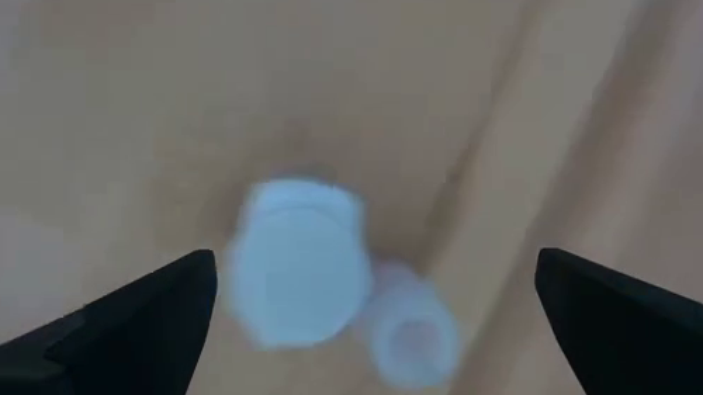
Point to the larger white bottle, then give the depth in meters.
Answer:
(295,280), 0.121 meters

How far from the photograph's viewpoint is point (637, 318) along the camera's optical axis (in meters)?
0.078

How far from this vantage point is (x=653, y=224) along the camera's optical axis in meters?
0.222

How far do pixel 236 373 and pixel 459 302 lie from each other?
10.7cm

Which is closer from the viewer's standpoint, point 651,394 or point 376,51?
point 651,394

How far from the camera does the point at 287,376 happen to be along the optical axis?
208 millimetres

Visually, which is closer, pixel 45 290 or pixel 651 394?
pixel 651 394

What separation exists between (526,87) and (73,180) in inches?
7.92

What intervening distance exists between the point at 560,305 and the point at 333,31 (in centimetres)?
14.3

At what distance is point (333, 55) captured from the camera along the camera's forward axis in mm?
194

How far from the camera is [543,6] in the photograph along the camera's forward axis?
0.203 meters

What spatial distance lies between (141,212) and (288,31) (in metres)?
0.100

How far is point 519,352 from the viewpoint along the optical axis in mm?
221

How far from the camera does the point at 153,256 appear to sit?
195 mm

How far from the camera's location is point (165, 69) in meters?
0.186

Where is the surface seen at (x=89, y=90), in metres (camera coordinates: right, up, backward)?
(-0.109, 0.044, -0.184)

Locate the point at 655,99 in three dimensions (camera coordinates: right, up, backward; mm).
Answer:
(142, 46, -215)

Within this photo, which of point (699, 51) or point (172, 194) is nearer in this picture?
point (172, 194)
